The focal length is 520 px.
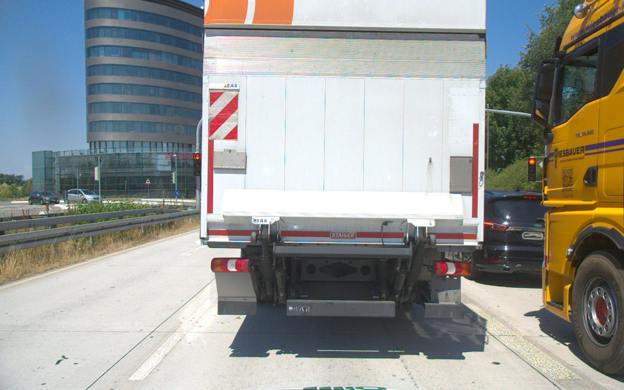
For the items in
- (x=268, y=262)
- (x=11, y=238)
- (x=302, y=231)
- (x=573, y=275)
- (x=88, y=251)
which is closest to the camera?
(x=302, y=231)

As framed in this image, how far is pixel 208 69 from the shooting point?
460 cm

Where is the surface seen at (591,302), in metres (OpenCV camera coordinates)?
(2.59, 1.00, 4.96)

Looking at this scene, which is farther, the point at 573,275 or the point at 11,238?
the point at 11,238

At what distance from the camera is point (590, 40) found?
5218 mm

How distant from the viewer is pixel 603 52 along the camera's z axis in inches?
197

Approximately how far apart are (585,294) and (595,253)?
389mm

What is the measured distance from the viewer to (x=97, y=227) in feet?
44.2

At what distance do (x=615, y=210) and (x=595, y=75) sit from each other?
136cm

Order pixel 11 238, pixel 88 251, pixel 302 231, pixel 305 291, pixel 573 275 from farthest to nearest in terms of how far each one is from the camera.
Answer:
pixel 88 251, pixel 11 238, pixel 573 275, pixel 305 291, pixel 302 231

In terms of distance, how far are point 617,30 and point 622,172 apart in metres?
1.24

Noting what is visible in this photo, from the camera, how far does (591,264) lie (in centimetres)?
490

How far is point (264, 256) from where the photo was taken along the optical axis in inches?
272

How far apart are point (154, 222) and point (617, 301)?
1559cm

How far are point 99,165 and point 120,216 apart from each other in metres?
35.6

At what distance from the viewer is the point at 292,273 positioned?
15.9 ft

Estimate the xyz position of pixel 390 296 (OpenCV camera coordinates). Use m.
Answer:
(0.70, 0.95, 4.97)

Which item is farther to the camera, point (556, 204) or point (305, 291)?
point (556, 204)

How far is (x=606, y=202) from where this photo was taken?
4842 mm

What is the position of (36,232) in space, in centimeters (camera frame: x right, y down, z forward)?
(-560, 78, 1049)

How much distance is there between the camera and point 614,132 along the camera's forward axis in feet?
15.4

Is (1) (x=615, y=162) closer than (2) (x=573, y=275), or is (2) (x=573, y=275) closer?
(1) (x=615, y=162)

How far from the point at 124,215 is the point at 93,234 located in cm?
285
